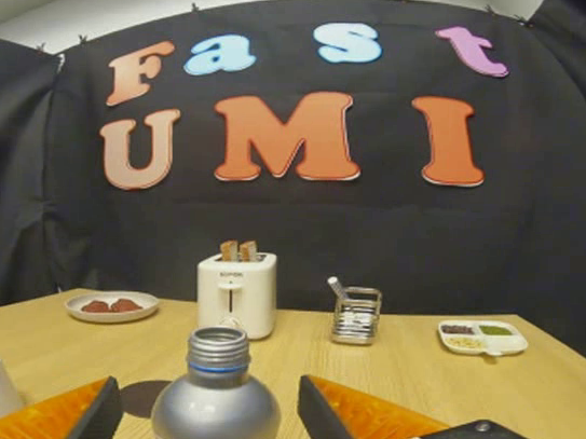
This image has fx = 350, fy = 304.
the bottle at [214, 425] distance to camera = 152 mm
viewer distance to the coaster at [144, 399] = 352 mm
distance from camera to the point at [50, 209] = 1025 mm
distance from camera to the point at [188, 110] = 1015 mm
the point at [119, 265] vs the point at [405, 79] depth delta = 166 mm
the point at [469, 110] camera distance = 874 mm
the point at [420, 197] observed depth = 905 mm
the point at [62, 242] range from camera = 1026 mm
